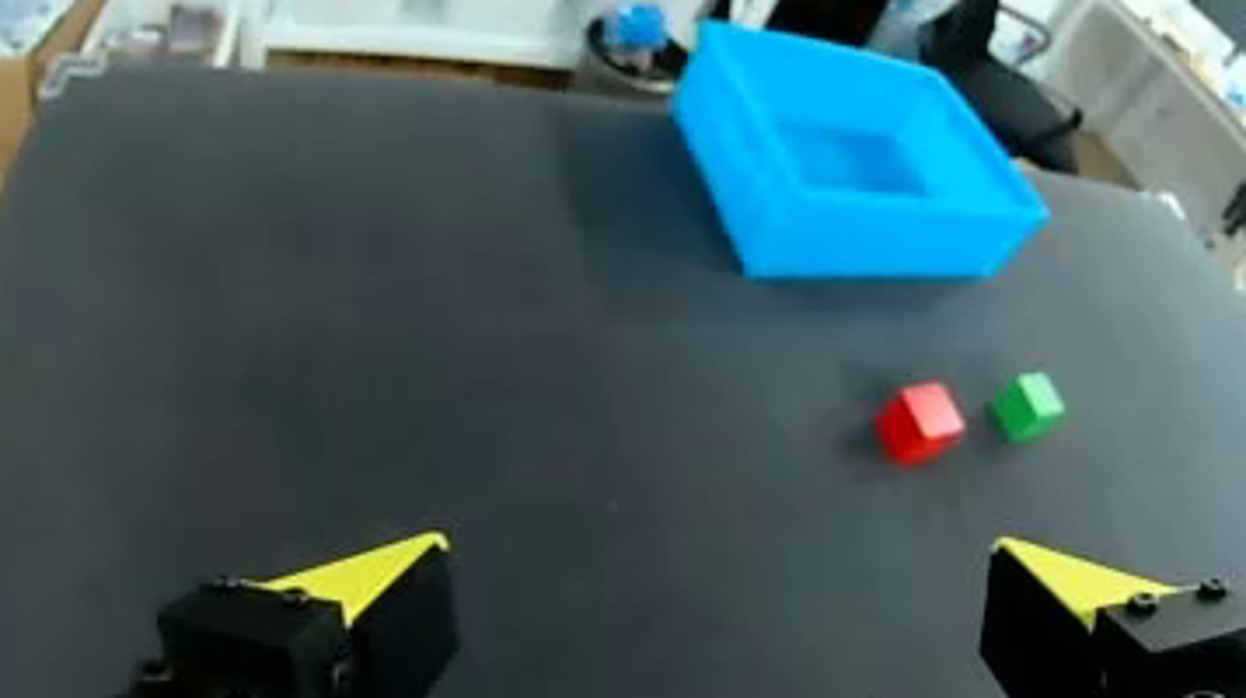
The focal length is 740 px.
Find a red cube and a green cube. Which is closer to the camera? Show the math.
Red cube: at (916, 427), depth ≈ 36.3 cm
Green cube: at (1024, 410), depth ≈ 41.6 cm
Compare the depths: 36.3 < 41.6
Closer: red cube
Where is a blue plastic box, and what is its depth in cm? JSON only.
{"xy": [846, 165], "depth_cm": 55.2}
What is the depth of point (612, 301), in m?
0.371
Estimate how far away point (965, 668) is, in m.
0.303
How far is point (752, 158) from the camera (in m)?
0.417
